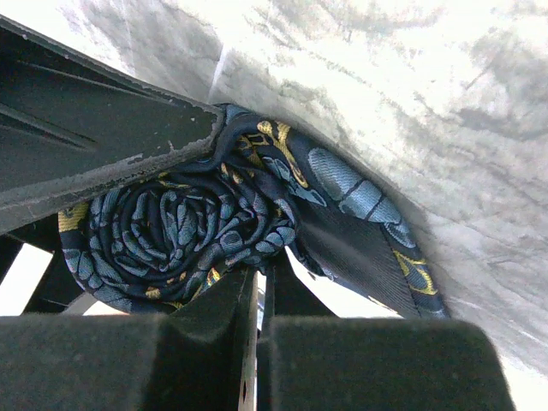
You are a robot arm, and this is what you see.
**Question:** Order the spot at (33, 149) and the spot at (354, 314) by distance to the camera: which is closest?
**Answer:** spot at (33, 149)

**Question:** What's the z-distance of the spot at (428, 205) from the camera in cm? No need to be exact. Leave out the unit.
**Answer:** 8

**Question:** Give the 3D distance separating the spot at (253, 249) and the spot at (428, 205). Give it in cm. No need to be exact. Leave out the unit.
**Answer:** 6

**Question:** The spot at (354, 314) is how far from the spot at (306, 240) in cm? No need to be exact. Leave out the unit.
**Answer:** 7

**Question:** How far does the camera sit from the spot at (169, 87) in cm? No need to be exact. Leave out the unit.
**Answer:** 15

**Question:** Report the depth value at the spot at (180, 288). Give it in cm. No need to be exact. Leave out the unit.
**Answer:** 12

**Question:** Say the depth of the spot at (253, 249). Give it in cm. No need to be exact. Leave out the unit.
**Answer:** 12

